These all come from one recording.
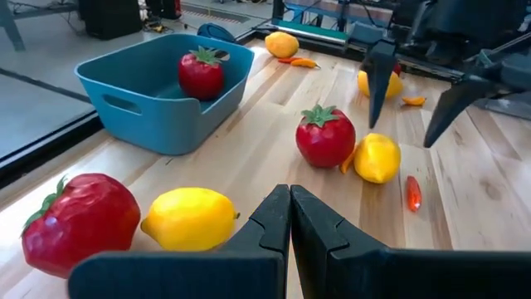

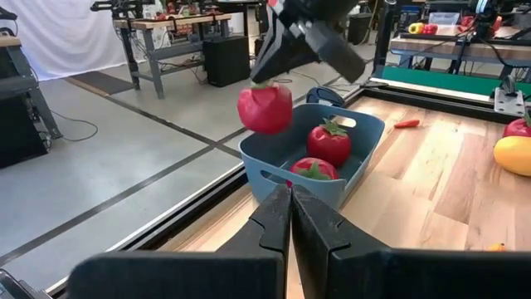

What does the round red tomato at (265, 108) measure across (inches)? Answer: About 2.6 inches
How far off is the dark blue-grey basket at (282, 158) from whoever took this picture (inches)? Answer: About 17.4 inches
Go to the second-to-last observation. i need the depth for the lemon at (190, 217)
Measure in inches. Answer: About 7.6 inches
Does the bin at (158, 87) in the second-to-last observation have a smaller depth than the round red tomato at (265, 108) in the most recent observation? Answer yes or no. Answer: No
